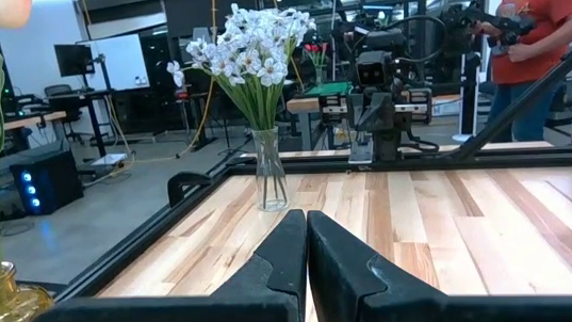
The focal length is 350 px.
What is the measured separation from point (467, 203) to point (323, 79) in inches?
90.37

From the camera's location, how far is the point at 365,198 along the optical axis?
0.616 meters

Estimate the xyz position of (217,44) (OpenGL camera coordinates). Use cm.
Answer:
(-10.0, 17.1, -50.5)

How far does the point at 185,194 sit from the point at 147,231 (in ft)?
0.649

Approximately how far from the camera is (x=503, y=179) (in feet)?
2.093

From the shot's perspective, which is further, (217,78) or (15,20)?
(217,78)

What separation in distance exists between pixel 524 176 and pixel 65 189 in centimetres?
372.6

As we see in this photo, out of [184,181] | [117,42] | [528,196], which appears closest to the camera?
[528,196]

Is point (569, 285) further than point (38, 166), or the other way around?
point (38, 166)

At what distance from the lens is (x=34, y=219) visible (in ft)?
10.004

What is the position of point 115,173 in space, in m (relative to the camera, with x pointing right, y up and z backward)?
(-2.101, -0.151, -4.155)

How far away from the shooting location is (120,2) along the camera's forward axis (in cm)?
499.4

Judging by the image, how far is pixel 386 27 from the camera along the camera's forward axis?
0.615 meters

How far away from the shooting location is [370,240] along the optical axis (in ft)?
1.583

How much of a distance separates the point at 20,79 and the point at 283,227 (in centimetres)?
547.6

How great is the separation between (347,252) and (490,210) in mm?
547

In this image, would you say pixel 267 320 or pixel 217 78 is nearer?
pixel 267 320

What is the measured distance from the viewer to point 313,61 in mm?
2698

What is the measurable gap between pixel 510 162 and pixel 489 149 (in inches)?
2.78

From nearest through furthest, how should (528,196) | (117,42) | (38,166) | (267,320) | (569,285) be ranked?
(267,320), (569,285), (528,196), (38,166), (117,42)

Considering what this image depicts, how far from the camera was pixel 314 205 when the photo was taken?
2.011 feet

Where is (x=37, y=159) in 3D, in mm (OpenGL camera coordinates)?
(-2307, 15, -3091)

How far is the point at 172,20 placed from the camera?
511.5 centimetres
